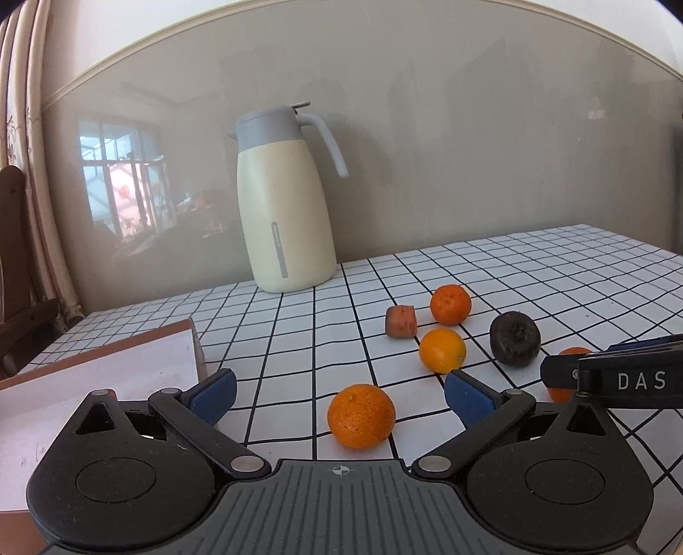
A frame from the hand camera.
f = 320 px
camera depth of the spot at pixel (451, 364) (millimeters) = 215
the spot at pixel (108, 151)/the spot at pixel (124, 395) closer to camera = spot at pixel (124, 395)
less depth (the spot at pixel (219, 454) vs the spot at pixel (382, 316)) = spot at pixel (219, 454)
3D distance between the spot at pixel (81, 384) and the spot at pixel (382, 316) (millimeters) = 340
